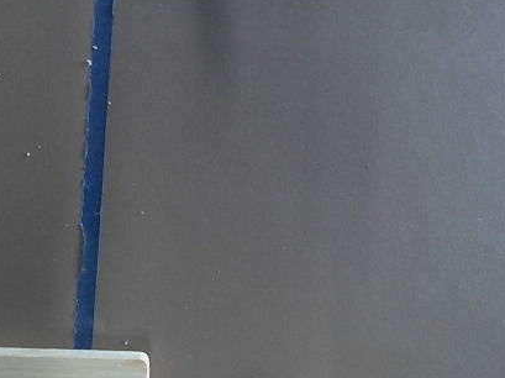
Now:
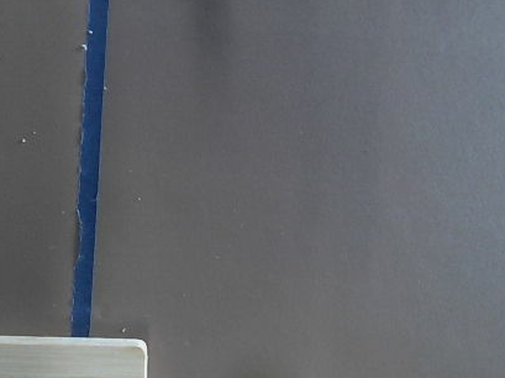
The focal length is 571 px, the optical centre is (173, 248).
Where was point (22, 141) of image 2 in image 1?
[27, 155]
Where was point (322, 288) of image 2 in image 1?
[323, 302]
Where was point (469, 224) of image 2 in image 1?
[469, 239]
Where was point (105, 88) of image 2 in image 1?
[109, 103]
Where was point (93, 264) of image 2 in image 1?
[96, 277]
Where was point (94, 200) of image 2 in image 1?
[98, 214]
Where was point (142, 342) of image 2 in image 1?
[144, 355]
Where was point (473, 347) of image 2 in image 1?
[472, 361]
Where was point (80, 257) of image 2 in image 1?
[84, 270]
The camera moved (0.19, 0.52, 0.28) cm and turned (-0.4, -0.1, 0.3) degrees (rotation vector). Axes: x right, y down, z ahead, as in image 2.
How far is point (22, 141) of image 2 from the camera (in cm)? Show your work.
In image 1: (27, 155)
Lens distortion: small
Without the rotation = (27, 155) rotated by (0.4, 0.1, -0.3) degrees = (27, 152)
Parallax in y = 152 − 141 = 11 px
Pixels from centre = 152 − 248 = -96 px
Depth = (focal length × move down − pixels from centre × move ahead) ÷ parallax = (571 × 0.52 − (-96) × 0.28) ÷ 11 = (296.92 − (-26.88)) ÷ 11 = 323.8 ÷ 11 = 29.4 cm
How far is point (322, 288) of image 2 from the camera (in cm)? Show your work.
In image 1: (323, 302)
Lens distortion: small
Without the rotation = (323, 302) rotated by (0.4, 0.1, -0.3) degrees = (324, 297)
Parallax in y = 297 − 288 = 9 px, too small to triangulate
Estimated depth ≈ 30.1 cm
